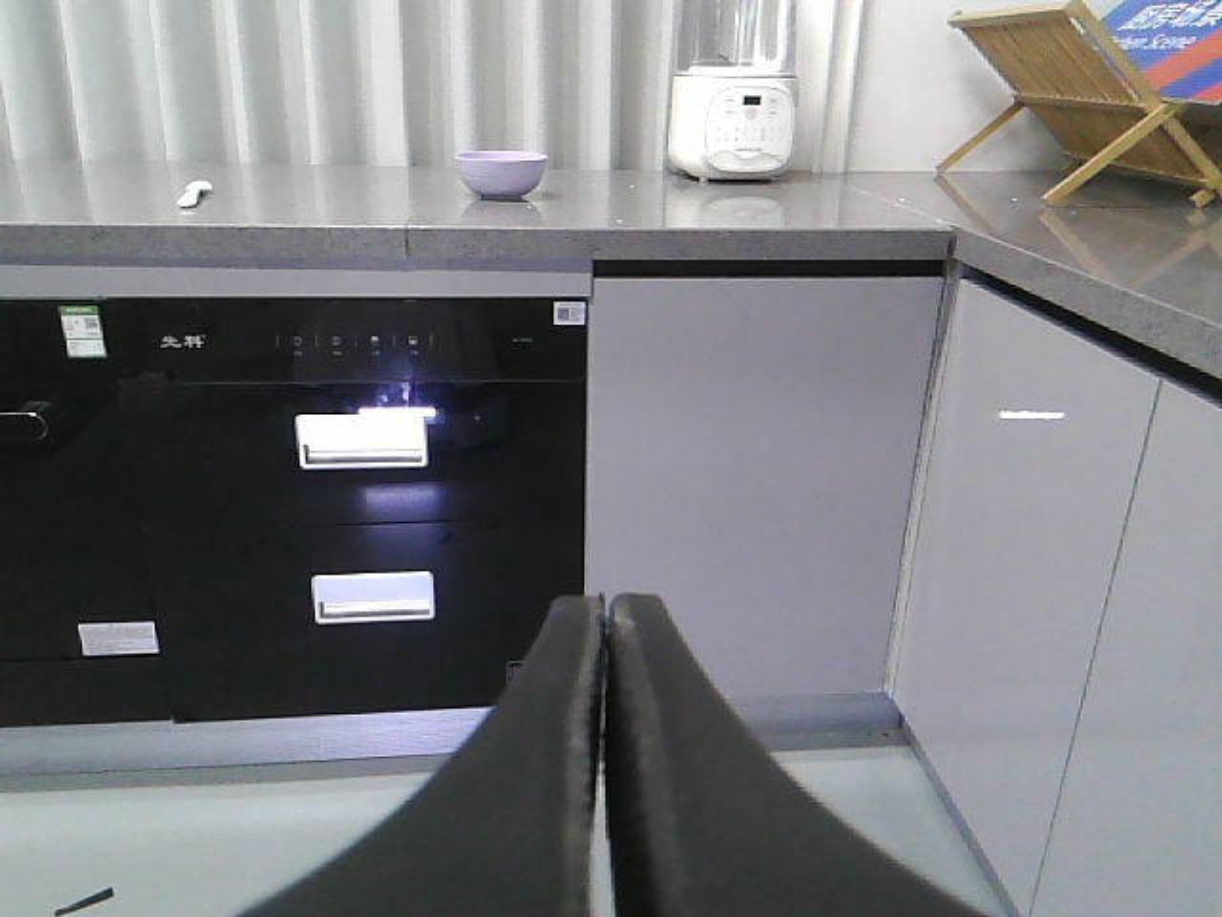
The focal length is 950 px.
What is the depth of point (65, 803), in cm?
137.6
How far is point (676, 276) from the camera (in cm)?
120.7
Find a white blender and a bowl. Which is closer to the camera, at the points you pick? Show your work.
White blender: at (736, 81), depth ~ 150.3 cm
Bowl: at (493, 172), depth ~ 131.9 cm
Comparison: 131.9 < 150.3
Closer: bowl
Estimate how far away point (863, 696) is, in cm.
150.9
